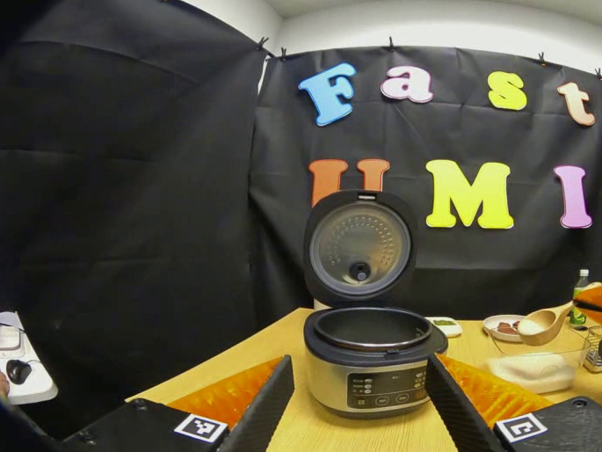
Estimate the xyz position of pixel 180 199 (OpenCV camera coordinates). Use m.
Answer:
(-0.463, -0.116, 0.993)

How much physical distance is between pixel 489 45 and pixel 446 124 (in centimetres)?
69.2

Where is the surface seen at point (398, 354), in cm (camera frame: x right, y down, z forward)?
(13.2, 21.4, 35.0)

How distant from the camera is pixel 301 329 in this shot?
0.83 meters

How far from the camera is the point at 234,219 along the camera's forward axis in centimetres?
116.3

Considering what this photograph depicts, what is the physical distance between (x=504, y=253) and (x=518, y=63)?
1110mm

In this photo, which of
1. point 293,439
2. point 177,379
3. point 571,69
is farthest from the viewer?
point 571,69

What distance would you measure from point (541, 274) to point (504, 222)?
0.31 meters

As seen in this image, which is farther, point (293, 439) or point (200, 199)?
point (200, 199)

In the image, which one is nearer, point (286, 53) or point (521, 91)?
point (521, 91)

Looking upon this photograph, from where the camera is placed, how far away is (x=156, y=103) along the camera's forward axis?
86.2cm

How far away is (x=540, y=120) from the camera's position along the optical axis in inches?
32.59

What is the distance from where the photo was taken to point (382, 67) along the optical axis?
1112mm

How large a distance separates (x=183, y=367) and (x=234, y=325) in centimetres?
31.7

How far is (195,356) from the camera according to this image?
97.9 centimetres

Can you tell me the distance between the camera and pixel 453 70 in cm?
98.2

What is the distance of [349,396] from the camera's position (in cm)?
34.6

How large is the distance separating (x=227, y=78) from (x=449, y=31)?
1.19 m

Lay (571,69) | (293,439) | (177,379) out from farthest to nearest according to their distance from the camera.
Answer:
(571,69)
(177,379)
(293,439)

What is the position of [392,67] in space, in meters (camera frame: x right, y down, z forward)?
(0.378, -0.875, 1.095)

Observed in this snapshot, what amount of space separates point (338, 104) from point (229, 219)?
29.45 inches

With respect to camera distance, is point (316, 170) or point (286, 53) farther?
point (286, 53)

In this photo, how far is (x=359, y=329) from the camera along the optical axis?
0.50 metres
